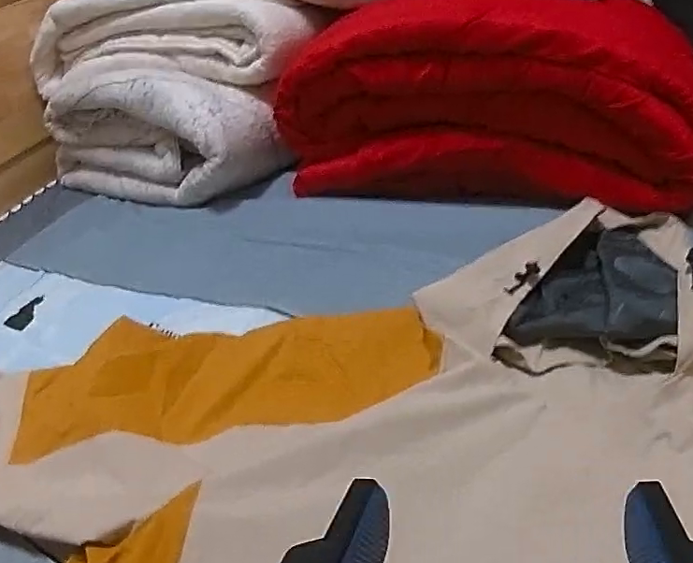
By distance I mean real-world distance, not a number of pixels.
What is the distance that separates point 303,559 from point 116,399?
40.1cm

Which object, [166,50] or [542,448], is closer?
[542,448]

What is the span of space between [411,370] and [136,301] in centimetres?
36.5

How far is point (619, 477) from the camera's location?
323 mm

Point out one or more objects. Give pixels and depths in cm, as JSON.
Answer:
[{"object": "grey bed", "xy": [361, 232], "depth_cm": 68.5}]

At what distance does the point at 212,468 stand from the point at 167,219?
533mm

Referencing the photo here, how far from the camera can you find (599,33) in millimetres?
530

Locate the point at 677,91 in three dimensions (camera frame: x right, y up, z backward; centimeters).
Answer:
(33.3, 21.2, -51.4)

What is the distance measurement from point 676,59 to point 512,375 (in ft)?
1.436

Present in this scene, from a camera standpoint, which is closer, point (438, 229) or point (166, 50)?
point (438, 229)

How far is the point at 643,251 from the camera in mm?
484

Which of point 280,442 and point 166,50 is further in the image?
point 166,50

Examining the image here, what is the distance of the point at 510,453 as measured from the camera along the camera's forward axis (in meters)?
0.357

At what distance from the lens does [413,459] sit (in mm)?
365

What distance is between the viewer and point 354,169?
0.733 m

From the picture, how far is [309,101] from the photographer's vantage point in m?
0.704

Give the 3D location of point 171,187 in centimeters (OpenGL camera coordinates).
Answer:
(-27.4, 14.5, -85.5)

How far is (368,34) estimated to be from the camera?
0.615 meters
